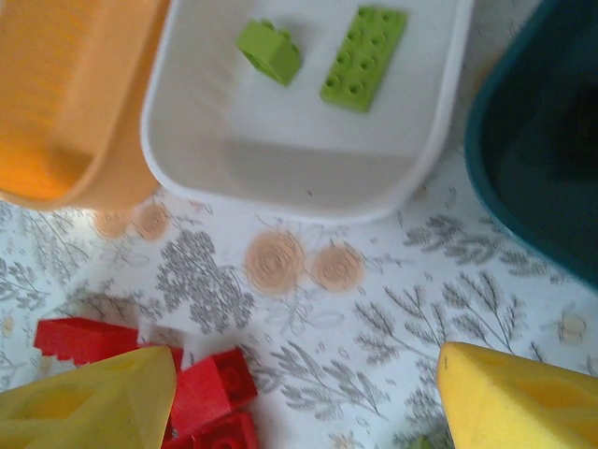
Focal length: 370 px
Keeping the gripper still, would the white tray located at (231, 135) need to go left to be in line with it? No
Horizontally, relative to the teal tray located at (533, 173), is the white tray located at (231, 135) left or right in the picture? Left
In this wrist camera shot, should the green brick located at (377, 28) be moved to the right or to the left to line up with the gripper? Left
